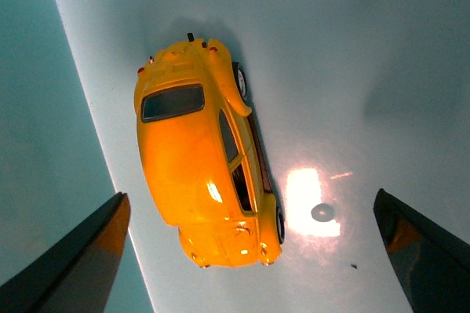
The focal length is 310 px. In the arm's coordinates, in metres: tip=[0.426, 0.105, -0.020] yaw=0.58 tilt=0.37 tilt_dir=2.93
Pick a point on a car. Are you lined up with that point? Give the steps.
Car: at (204, 164)
Spot straight below the gripper: (254, 174)
Gap right in the image ≈ -0.015 m
Gap up in the image ≈ 0.008 m
Image right, in the arm's axes = (cos(yaw), sin(yaw)) = (cos(0.58), sin(0.58)) = (0.836, 0.548)
Image up, in the arm's axes = (-sin(yaw), cos(yaw)) = (-0.548, 0.836)
Move = gap right × image right + gap up × image up = -0.015 × (0.836, 0.548) + 0.008 × (-0.548, 0.836) = (-0.017, -0.002) m
Target = tip + move = (0.426, 0.105) + (-0.017, -0.002) = (0.409, 0.103) m
Length of the move = √((-0.017)² + (-0.002)²) = 0.017 m
Lined up (within 0.02 m)? 0.017 < 0.02, so yes
